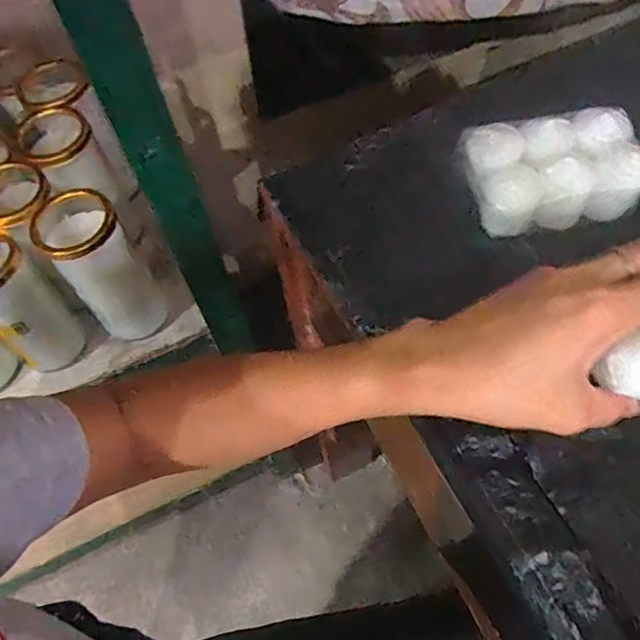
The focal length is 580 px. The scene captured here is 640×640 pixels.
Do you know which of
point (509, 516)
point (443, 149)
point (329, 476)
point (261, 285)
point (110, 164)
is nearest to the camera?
point (509, 516)

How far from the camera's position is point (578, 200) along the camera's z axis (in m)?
0.392

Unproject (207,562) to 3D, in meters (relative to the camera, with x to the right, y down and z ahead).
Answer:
(-0.213, 0.462, 1.085)

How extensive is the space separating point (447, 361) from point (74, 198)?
38.2 centimetres

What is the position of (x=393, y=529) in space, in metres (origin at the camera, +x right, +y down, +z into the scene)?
(0.135, 0.386, 1.048)

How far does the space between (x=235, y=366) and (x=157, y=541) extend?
2.914 feet

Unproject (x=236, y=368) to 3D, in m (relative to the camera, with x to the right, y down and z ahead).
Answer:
(-0.051, 0.030, 0.358)

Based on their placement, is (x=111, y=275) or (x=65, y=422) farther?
(x=111, y=275)

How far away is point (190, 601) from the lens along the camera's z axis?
104.6 cm

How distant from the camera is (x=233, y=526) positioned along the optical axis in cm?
111.5

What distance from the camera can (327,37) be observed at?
866 mm

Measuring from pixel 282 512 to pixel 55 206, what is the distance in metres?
0.777

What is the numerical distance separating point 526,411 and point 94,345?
452 millimetres

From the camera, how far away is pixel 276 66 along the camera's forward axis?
929 millimetres

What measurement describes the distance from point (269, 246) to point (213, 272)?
0.451ft

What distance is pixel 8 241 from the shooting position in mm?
523

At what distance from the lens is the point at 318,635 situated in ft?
1.656

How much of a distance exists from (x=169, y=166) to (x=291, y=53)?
0.294 metres

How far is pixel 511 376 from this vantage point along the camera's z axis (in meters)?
0.276

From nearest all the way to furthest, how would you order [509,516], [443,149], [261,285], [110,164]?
[509,516] < [443,149] < [110,164] < [261,285]

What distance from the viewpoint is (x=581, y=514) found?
1.022 feet

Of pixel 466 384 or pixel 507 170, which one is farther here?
pixel 507 170
